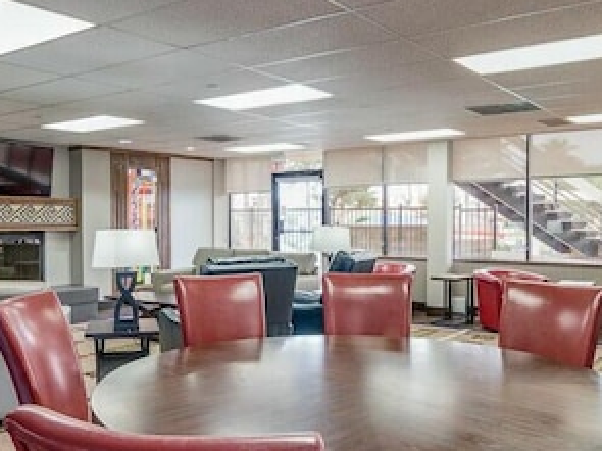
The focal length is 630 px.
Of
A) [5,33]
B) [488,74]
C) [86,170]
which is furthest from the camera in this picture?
[86,170]

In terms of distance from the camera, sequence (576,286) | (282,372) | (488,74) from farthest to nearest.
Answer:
(488,74) > (576,286) > (282,372)

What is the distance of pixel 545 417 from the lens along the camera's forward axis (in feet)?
5.39

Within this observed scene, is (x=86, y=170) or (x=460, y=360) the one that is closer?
(x=460, y=360)

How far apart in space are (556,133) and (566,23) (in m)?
4.99

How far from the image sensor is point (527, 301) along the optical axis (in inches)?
112

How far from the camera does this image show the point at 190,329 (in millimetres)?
2950

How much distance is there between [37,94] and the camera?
5294 millimetres

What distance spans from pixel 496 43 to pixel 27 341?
10.4 feet

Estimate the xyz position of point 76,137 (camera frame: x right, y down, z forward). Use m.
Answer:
(-2.94, -1.15, 8.12)

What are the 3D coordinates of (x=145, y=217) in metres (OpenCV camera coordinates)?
(-2.48, -0.13, 9.95)

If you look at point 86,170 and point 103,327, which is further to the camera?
point 86,170

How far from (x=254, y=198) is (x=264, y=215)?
0.37 metres

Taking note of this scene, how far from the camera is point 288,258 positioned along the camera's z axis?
8.71 meters

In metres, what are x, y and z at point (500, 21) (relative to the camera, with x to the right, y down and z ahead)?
(1.09, -1.12, 3.45)

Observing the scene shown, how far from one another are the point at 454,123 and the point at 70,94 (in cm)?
411

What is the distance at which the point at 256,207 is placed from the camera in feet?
36.7

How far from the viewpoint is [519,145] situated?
844cm

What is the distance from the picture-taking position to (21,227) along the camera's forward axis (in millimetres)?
8378

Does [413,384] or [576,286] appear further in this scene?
[576,286]

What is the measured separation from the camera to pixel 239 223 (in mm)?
11374

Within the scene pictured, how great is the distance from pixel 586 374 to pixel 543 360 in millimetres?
214

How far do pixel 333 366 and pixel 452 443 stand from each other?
2.68 ft
